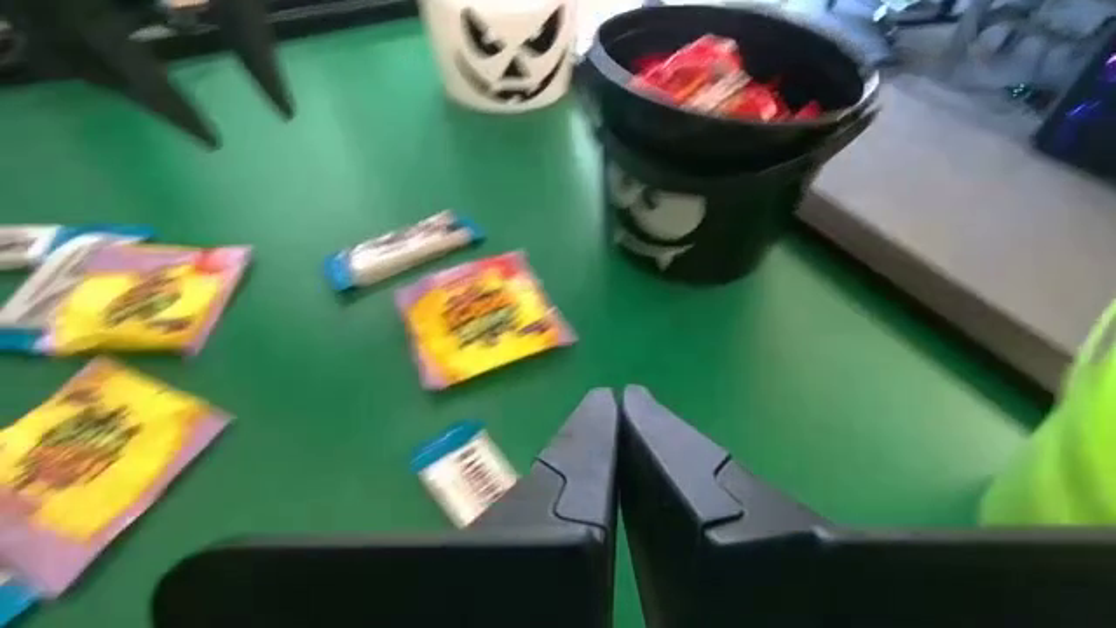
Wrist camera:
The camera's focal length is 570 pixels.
Jaw opening for the yellow packet at (482,316) (m)?
Answer:
Best guess: 0.074 m.
Can you measure the yellow packet at (482,316) to the green bucket at (1052,489) (m)?
Answer:
Close to 0.246 m.
What distance separates the green bucket at (1052,489) from the camera (m)?
Answer:
Close to 0.199 m.
